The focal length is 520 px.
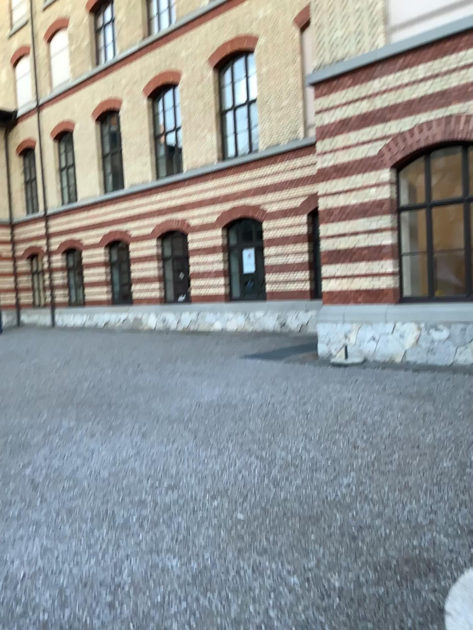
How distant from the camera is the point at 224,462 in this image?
14.6ft

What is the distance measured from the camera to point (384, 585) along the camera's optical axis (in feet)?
8.49

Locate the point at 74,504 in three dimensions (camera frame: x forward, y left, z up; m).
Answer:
(3.76, 1.16, -1.41)

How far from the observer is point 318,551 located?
2.95 m

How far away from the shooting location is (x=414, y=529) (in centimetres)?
313

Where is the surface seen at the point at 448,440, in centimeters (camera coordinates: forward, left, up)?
(452, -184, -114)

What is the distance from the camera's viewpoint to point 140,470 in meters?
4.37

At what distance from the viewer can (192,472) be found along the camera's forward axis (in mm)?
4258

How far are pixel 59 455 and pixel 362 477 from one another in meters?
2.71

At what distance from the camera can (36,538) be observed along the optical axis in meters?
3.30

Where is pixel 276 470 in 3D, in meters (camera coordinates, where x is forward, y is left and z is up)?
(4.22, -0.33, -1.30)

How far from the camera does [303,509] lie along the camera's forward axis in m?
3.49

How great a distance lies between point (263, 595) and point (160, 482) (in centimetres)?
167

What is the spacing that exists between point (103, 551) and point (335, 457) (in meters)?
2.07

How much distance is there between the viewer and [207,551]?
3.03 meters
